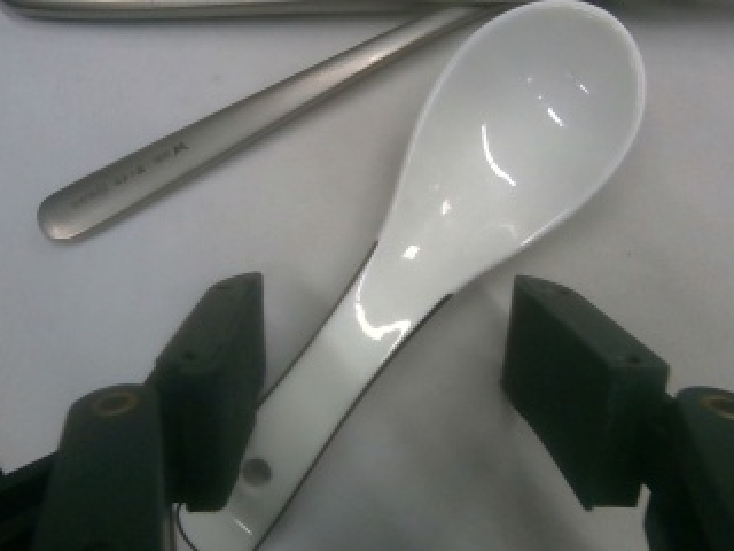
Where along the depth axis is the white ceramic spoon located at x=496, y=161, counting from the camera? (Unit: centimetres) 11cm.
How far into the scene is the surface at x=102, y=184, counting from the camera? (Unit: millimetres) The surface at x=102, y=184 sits about 115mm away.
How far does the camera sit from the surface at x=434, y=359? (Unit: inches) Somewhere near 4in.
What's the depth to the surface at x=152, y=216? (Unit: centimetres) Approximately 11cm.
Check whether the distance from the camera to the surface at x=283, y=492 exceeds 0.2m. No.
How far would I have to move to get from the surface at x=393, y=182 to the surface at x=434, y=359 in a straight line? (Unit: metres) Just about 0.04m.
